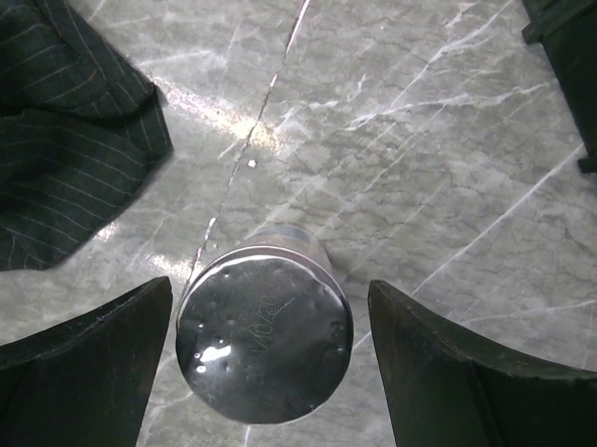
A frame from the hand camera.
Along the gripper's forward direction, how far do the fingertips have left to the black cloth seen at <59, 135>? Measure in cm. Reply in plain English. -> Counting only the direction the gripper points, the black cloth seen at <59, 135> is ahead of the jaw tips by 13.5 cm.
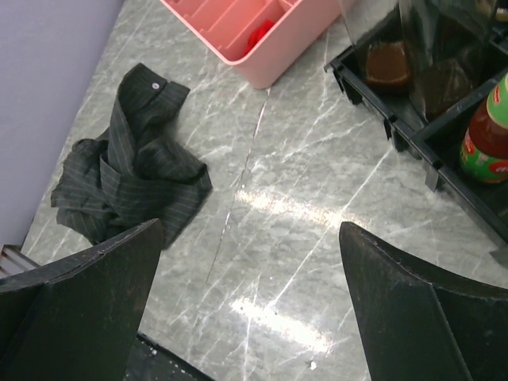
Along the gripper's forward direction, how far do the fingertips have left to the pink compartment tray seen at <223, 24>? Measure in cm. Reply in plain English. -> Counting only the direction the gripper points, the pink compartment tray is ahead of the jaw tips by 43.2 cm.
